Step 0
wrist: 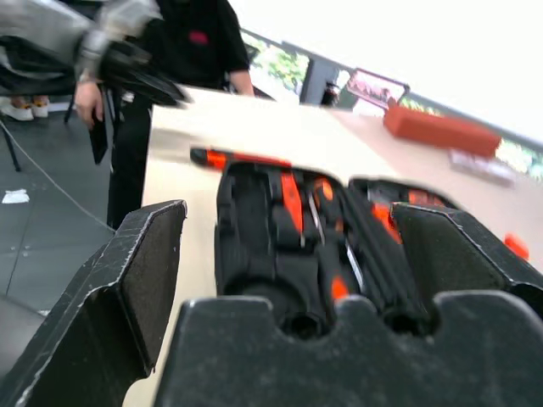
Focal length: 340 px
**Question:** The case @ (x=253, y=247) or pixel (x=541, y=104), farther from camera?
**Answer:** Pixel (x=541, y=104), by depth.

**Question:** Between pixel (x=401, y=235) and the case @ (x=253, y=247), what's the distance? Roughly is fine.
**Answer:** It's about 0.20 meters.

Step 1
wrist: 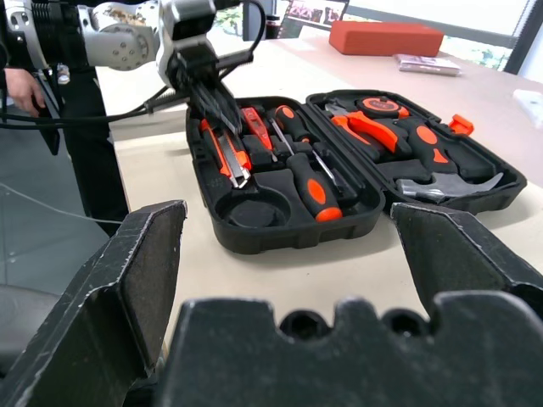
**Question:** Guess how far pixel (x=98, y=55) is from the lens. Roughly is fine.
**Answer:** Close to 0.35 meters.

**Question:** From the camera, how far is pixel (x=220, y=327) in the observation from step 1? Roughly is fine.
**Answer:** That's 0.05 meters.

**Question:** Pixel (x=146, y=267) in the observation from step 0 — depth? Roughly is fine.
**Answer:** Close to 0.07 meters.

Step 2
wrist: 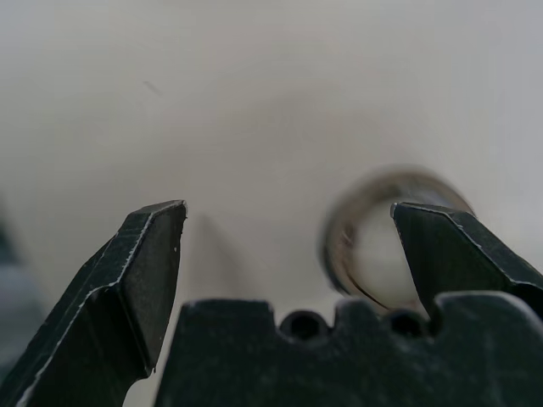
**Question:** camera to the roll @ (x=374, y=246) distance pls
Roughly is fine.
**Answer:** I'd say 0.11 meters.

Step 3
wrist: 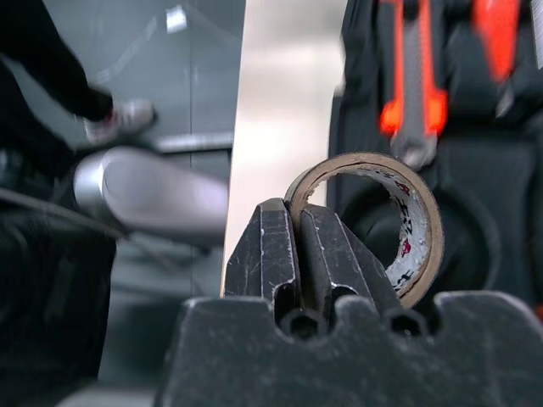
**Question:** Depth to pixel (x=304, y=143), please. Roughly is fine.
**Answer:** Depth: 0.18 meters.

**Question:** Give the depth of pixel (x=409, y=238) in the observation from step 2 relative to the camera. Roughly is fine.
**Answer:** The camera is 0.09 meters from pixel (x=409, y=238) in the observation from step 2.

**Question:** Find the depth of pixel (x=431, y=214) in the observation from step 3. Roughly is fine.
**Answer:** Depth: 0.09 meters.

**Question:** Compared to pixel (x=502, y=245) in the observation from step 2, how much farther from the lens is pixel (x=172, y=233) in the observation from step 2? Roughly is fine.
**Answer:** Pixel (x=172, y=233) in the observation from step 2 sits 0.02 meters further back.

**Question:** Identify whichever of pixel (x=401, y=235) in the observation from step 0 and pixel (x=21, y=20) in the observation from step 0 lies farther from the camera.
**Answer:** I think pixel (x=21, y=20) in the observation from step 0.

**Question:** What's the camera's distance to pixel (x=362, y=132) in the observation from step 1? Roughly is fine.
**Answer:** 0.37 meters, roughly.

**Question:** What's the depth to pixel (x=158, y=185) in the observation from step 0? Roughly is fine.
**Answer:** It's roughly 0.37 meters from the lens.

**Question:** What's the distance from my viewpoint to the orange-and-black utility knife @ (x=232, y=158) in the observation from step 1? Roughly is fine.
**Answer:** I'd estimate 0.31 meters.

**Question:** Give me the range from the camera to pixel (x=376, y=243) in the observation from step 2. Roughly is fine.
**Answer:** Maybe 0.11 meters.

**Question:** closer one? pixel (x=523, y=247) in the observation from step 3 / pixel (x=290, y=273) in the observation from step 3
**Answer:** It's pixel (x=290, y=273) in the observation from step 3.

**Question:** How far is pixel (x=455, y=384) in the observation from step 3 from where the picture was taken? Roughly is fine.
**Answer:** About 0.04 meters.

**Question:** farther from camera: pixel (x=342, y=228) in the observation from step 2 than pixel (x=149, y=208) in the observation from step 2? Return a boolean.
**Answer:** True

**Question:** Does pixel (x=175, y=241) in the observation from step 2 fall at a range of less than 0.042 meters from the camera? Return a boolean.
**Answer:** False

